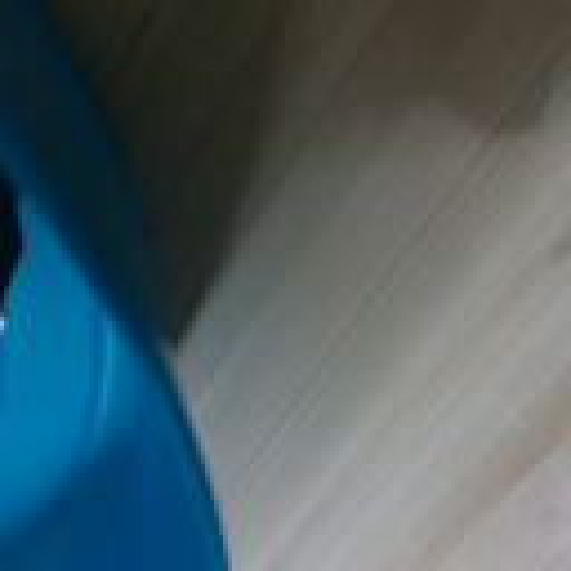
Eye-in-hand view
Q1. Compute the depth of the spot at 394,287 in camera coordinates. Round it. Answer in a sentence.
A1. From the lens, the spot at 394,287 is about 10cm away.

